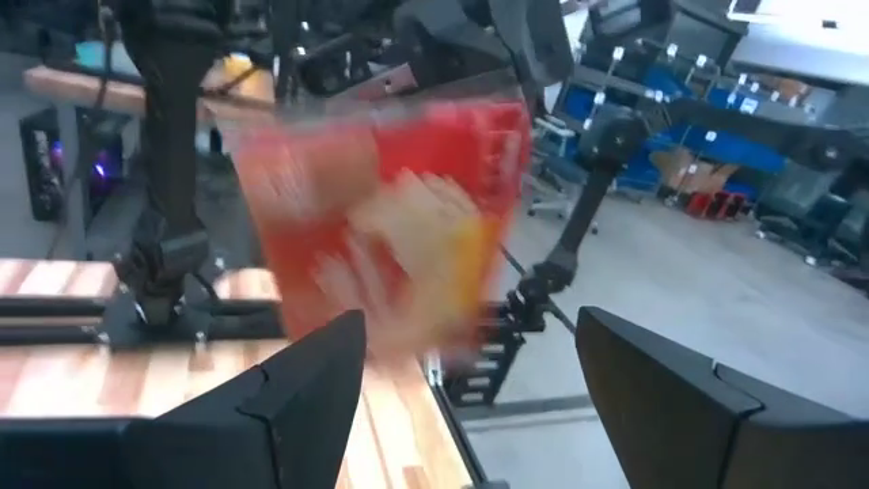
Measured only along the gripper's pointing direction, how far away from the fingertips is the popcorn bag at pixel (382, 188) (centimetres)? Answer in JSON.
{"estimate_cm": 5.4}
Looking at this frame, should the TCP go left to align with the popcorn bag? Answer in JSON.
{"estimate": true}
